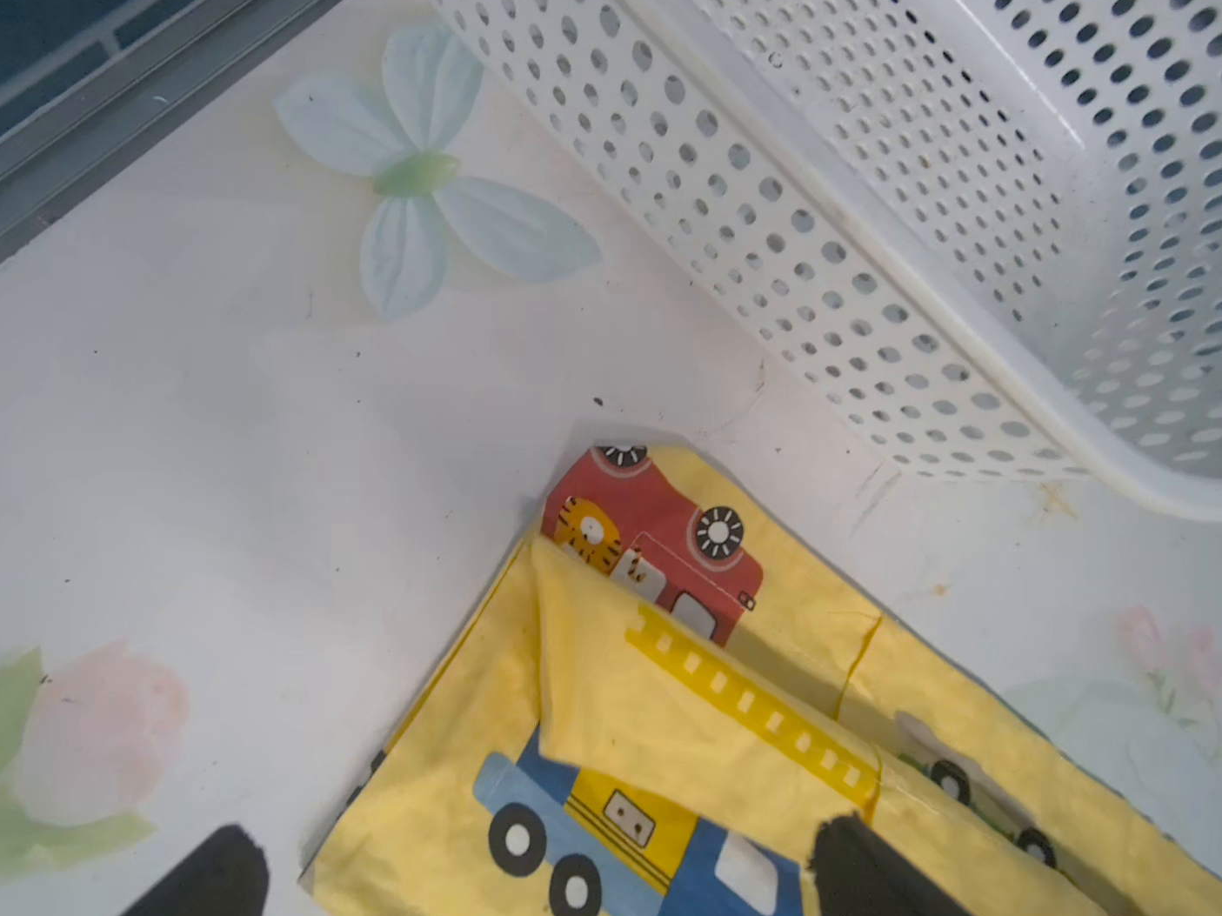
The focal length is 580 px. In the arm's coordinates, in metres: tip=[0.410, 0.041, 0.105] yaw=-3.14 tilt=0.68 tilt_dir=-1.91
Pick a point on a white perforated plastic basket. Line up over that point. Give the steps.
White perforated plastic basket: at (1015, 172)
Going straight down, the gripper lands at: (460, 712)
Offset right in the image ≈ 0.255 m
Offset up in the image ≈ 0.219 m
Image right, in the arm's axes = (cos(yaw), sin(yaw)) = (cos(-3.14), sin(-3.14)) = (-1.000, -0.002)
Image up, in the arm's axes = (-sin(yaw), cos(yaw)) = (0.002, -1.000)
Move = offset right × image right + offset up × image up = 0.255 × (-1.000, -0.002) + 0.219 × (0.002, -1.000) = (-0.255, -0.220) m
Goal = tip + move = (0.410, 0.041) + (-0.255, -0.220) = (0.155, -0.179) m
Distance to move = √((-0.255)² + (-0.220)²) = 0.337 m
Lined up before moving (within 0.02 m)? 0.337 ≥ 0.02, so no
